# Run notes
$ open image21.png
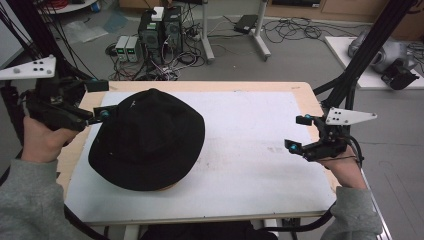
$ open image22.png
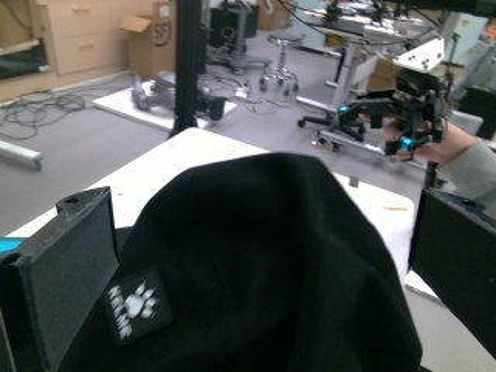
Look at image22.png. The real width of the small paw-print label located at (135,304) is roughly 29 mm.
